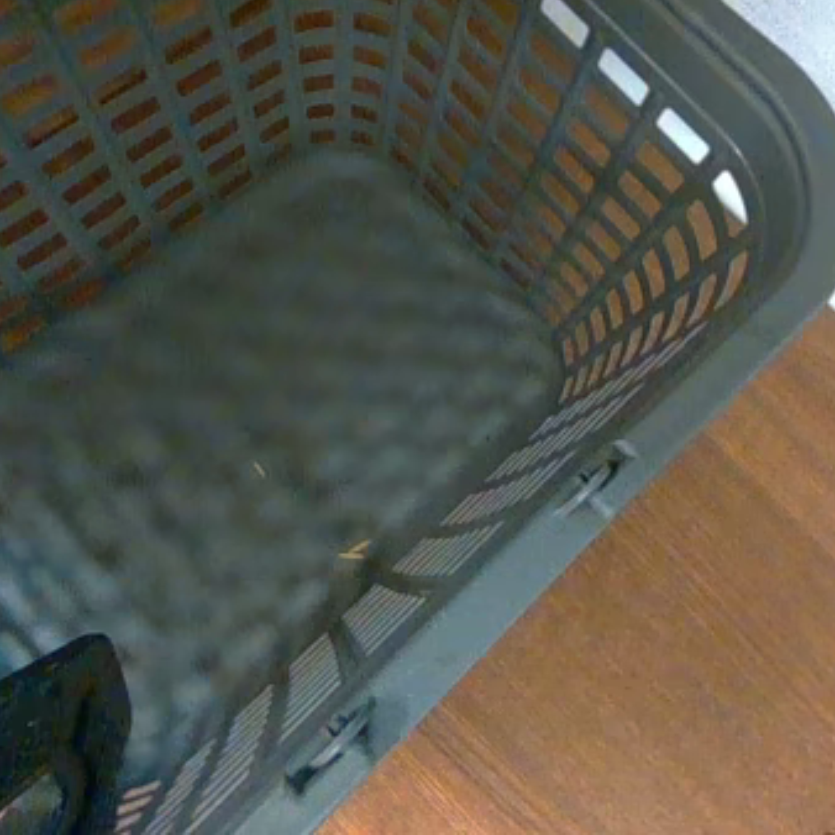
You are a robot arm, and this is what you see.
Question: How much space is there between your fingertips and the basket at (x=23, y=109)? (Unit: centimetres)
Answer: 35 cm.

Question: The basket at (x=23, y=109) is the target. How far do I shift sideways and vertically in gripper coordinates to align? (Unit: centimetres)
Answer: 21 cm to the left; 3 cm up.

